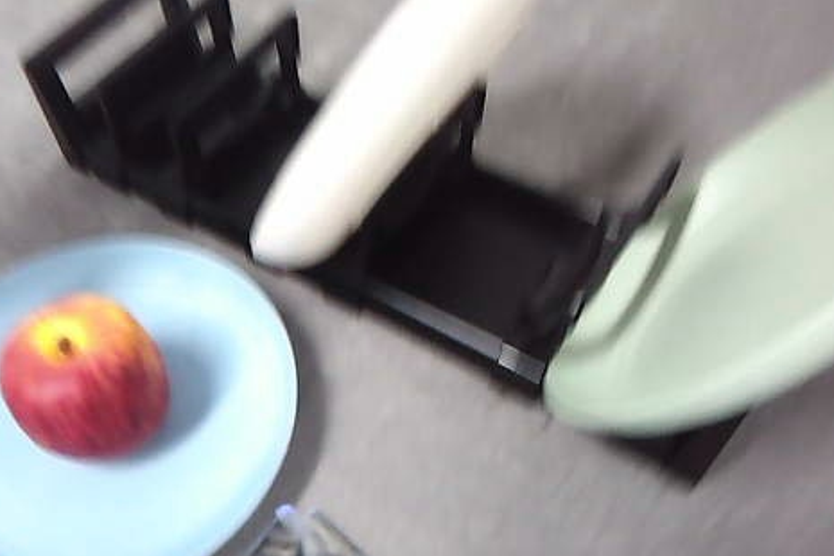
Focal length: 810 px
1. Sliding the camera sideways to centre the apple, which way should it move, left or right?
1) left
2) right
1
2. Which side of the image centre is crowded by the apple, right or left?
1) left
2) right
1
3. Would a sleeve tailored to the blue plate at (x=29, y=528) be too loose on the apple?
1) no
2) yes
2
